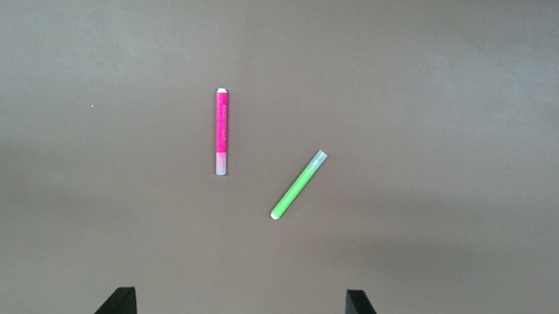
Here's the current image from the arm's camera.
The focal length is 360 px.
- If the magenta pen at column 222, row 100 shifted slightly right in the frame, would the horizontal distance between the magenta pen at column 222, row 100 and the green pen at column 316, row 162 shrink?
= yes
- If this photo were turned upside down, which would then appear higher in it: the green pen at column 316, row 162 or the magenta pen at column 222, row 100?
= the green pen
- Which answer, right or left, is the mistaken side of the gripper where the green pen at column 316, row 162 sits in the camera view?
= left
- With the camera's rightward direction counted as positive, is the sideways correction the gripper needs to line up with the magenta pen at column 222, row 100 positive or negative?
= negative
